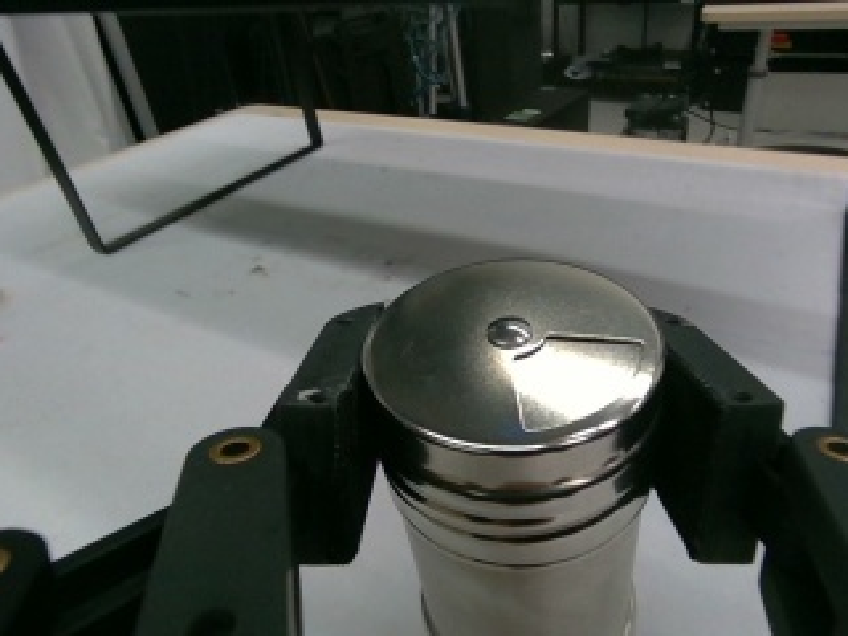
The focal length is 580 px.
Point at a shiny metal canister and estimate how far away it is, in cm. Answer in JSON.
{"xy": [515, 359], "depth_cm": 7.9}
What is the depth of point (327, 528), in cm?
7.5
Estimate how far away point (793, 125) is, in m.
1.523
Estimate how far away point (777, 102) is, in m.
1.511
